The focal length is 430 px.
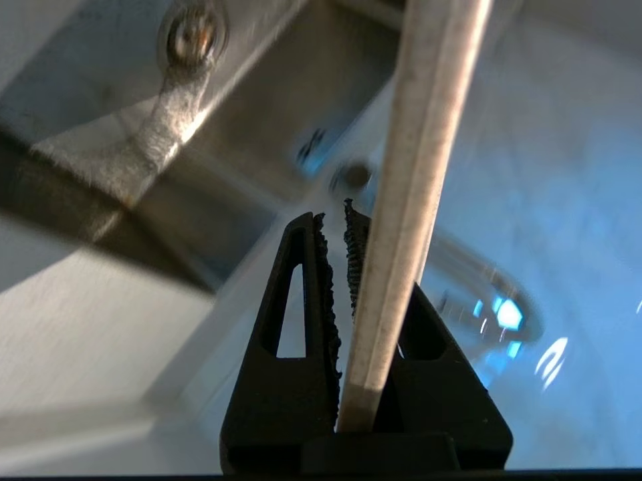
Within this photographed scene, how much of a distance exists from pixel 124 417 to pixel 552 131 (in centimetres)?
83.5

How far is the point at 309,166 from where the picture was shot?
60.4 centimetres

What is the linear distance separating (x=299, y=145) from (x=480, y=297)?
1.213ft

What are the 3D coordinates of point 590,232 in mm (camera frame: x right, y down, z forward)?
(464, -14, 767)

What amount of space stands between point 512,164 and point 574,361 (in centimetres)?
34.3

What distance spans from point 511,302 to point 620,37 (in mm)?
574

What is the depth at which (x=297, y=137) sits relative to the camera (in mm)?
615

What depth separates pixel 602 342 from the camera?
72.2 centimetres

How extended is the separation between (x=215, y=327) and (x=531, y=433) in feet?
1.687

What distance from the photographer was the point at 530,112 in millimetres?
818

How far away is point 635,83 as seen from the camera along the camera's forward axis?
2.795ft

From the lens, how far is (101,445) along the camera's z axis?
440 millimetres

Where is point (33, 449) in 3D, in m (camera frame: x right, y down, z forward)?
(-0.242, 0.177, 0.344)

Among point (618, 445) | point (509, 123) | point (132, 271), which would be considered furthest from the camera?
point (509, 123)

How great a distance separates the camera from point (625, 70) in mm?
860

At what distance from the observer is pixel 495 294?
0.679m

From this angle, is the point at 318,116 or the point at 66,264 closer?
the point at 66,264

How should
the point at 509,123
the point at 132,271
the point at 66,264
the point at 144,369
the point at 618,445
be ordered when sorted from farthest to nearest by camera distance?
the point at 509,123 → the point at 618,445 → the point at 144,369 → the point at 132,271 → the point at 66,264

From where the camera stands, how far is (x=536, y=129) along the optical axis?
80.9 centimetres

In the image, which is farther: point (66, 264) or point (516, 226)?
point (516, 226)

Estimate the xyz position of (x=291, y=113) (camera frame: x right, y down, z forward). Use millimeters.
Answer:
(-44, -184, 623)

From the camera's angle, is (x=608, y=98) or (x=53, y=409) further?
(x=608, y=98)

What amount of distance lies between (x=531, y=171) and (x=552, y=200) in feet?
0.205
